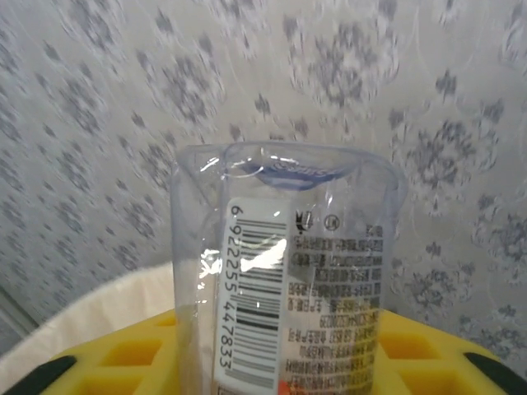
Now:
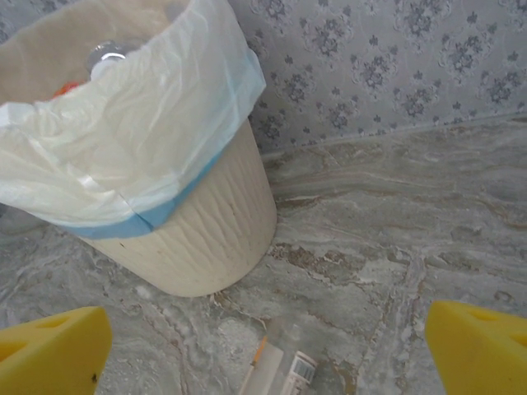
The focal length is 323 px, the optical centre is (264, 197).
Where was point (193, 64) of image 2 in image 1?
out of view
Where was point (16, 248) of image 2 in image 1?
out of view
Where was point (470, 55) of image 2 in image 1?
out of view
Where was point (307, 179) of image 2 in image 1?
out of view
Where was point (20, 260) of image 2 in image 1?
out of view
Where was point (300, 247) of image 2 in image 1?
out of view
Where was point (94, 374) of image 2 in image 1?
on the gripper
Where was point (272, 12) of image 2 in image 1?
[420, 299]
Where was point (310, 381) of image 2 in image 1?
out of view
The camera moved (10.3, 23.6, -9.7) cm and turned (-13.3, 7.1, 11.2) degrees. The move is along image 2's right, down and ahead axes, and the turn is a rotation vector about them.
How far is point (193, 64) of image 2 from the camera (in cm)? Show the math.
Match in image 1: out of view, so can't triangulate
Estimated depth ≈ 21.1 cm
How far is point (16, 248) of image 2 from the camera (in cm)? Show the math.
Match in image 1: out of view, so can't triangulate
Estimated depth ≈ 60.0 cm
